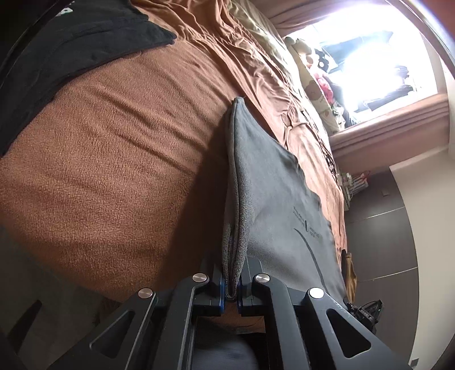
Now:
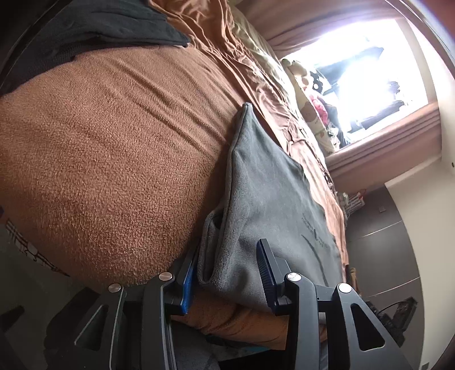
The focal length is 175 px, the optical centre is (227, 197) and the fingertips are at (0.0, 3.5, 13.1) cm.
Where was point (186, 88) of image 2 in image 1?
[169, 98]
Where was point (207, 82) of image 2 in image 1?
[194, 83]
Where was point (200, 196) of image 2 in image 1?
[181, 215]
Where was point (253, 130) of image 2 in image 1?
[244, 128]
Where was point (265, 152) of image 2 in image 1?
[257, 149]
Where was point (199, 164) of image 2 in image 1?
[180, 185]
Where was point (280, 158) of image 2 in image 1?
[272, 152]
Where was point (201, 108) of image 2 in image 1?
[185, 118]
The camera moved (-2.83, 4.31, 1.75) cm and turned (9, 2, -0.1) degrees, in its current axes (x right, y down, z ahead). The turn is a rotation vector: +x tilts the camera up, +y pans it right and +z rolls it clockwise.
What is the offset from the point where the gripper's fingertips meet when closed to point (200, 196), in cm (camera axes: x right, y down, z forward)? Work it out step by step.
Match in image 1: (181, 215)
Lens distortion: small
Corrected for the turn = (181, 215) rotated by (-9, -2, 0.1) degrees = (173, 244)
Shift in y = 244 - 196 = 48 px
Pixels from centre = 244 - 197 = 47 px
Depth = (focal length × move down - pixels from centre × move ahead) / shift = (175 × 4.31 - 47 × 1.75) / 48 = (754.25 - 82.25) / 48 = 672 / 48 = 14.0 cm
Right of the camera = (x - centre x) × depth / focal length = (200 - 227) × 14.0 / 175 = -2.2 cm
Down from the camera = (y - centre y) × depth / focal length = (196 - 197) × 14.0 / 175 = -0.1 cm
Offset = (right, down, depth) - fingertips = (-2.2, -0.1, 14.0) - (0.0, 3.5, 13.1) = (-2.2, -3.6, 0.9) cm
Is that point where the fingertips would close? no
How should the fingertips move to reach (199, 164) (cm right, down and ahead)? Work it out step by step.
Match in image 1: (180, 185)
Lens distortion: small
Corrected for the turn = (180, 185) rotated by (-9, -2, 0.1) degrees = (173, 212)
Shift in y = 212 - 164 = 48 px
Pixels from centre = 212 - 197 = 15 px
Depth = (focal length × move down - pixels from centre × move ahead) / shift = (175 × 4.31 - 15 × 1.75) / 48 = (754.25 - 26.25) / 48 = 728 / 48 = 15.2 cm
Right of the camera = (x - centre x) × depth / focal length = (199 - 227) × 15.2 / 175 = -2.4 cm
Down from the camera = (y - centre y) × depth / focal length = (164 - 197) × 15.2 / 175 = -2.9 cm
Offset = (right, down, depth) - fingertips = (-2.4, -2.9, 15.2) - (0.0, 3.5, 13.1) = (-2.4, -6.4, 2.1) cm
Is that point where the fingertips would close? no
